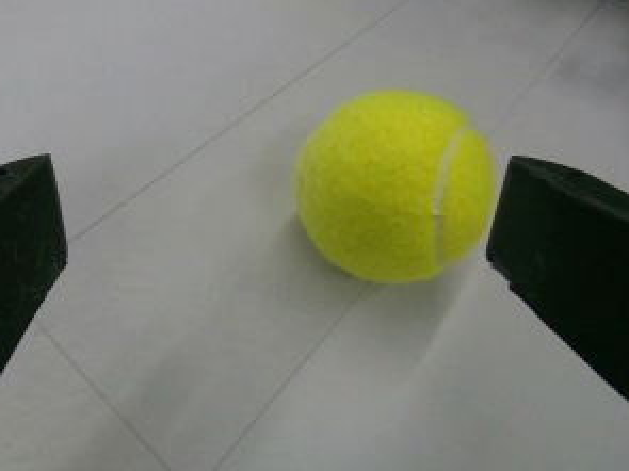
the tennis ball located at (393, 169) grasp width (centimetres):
6.1
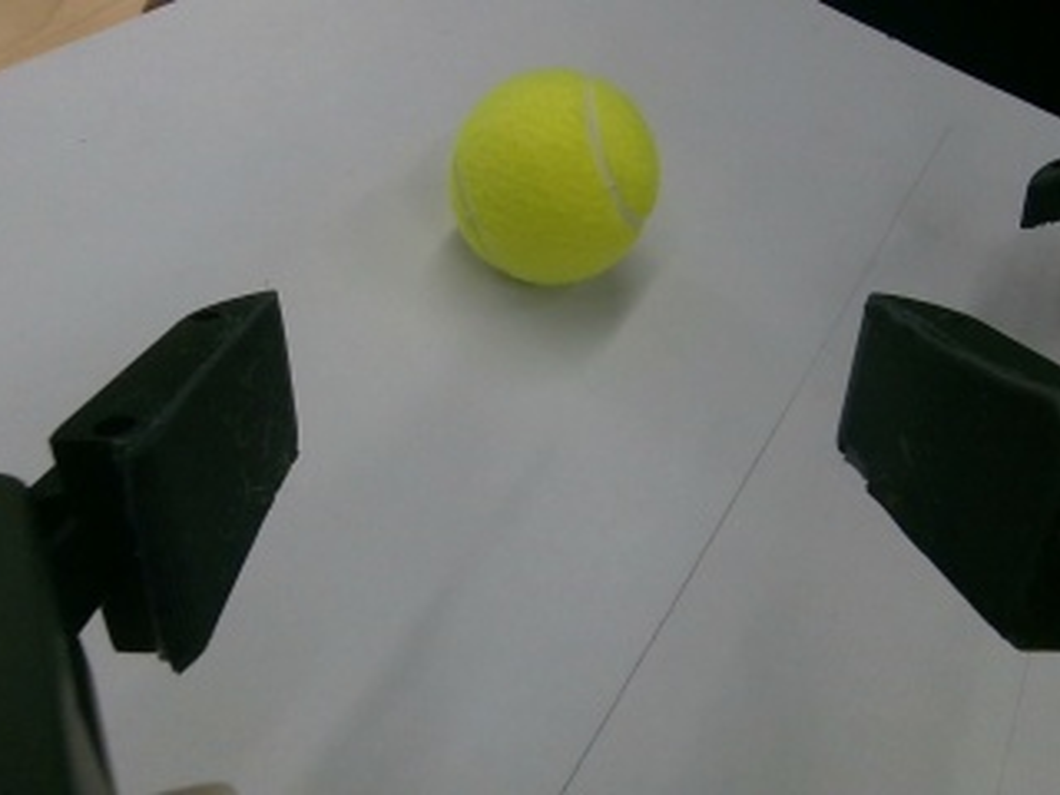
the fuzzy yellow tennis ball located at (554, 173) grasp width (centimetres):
6.2
